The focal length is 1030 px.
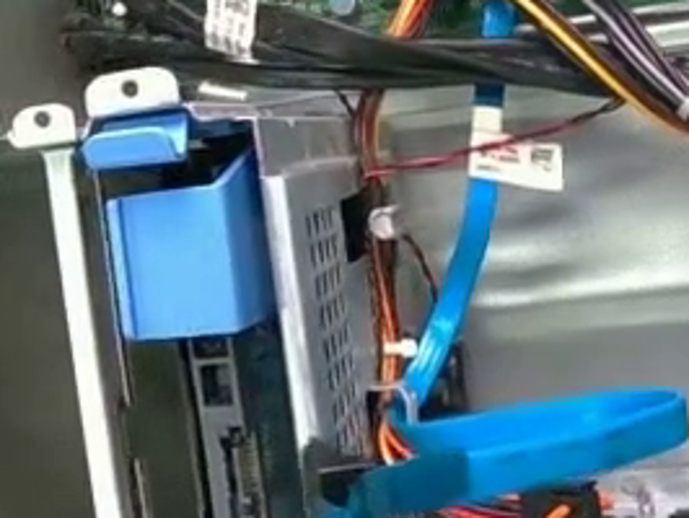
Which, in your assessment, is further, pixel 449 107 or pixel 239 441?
pixel 449 107

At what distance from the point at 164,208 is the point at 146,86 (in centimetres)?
2.2

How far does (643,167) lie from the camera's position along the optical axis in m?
0.316

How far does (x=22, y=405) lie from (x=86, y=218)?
10.3 cm

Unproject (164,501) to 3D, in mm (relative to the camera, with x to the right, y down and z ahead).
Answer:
(-34, 45, 194)

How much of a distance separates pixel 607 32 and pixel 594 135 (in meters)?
0.073

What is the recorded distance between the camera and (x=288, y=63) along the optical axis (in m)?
0.254

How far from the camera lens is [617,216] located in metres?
0.319

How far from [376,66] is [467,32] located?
51 mm

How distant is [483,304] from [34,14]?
0.164m

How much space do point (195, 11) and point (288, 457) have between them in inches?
4.66

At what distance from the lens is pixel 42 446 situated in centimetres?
28.3

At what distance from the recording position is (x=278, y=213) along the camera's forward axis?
7.40 inches

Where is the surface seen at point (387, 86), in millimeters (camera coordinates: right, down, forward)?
(11, -43, 256)

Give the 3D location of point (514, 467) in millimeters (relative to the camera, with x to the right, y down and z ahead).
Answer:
(25, 31, 157)

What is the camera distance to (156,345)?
0.189 metres

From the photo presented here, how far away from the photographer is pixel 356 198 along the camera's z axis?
25.3 centimetres

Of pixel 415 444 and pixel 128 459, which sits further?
pixel 415 444

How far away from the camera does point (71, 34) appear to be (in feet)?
0.959

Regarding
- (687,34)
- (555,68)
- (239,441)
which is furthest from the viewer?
(687,34)

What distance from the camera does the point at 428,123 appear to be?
321 millimetres

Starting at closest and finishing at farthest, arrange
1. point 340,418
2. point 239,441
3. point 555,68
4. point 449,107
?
point 239,441 < point 340,418 < point 555,68 < point 449,107

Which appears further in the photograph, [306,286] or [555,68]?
[555,68]
